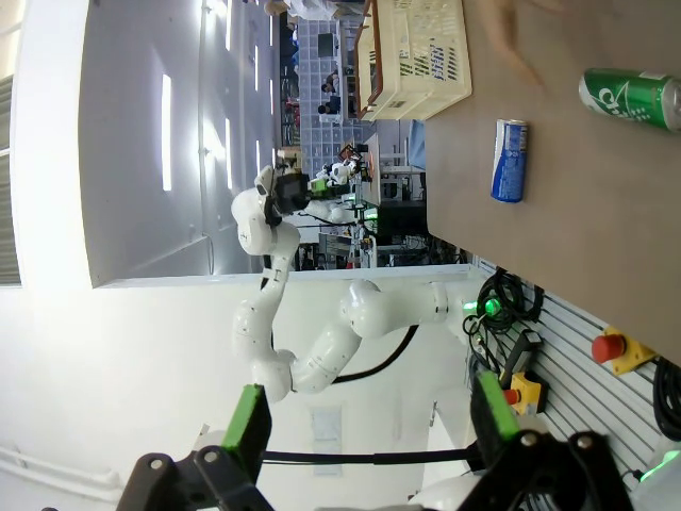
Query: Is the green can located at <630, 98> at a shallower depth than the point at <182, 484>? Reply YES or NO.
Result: NO.
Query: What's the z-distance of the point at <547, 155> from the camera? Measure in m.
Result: 0.534 meters.
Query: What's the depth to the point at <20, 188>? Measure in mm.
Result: 1738 millimeters.
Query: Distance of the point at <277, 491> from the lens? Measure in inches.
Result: 90.4 inches.
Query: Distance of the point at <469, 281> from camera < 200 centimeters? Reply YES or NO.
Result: YES.
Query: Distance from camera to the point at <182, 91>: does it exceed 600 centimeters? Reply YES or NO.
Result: NO.
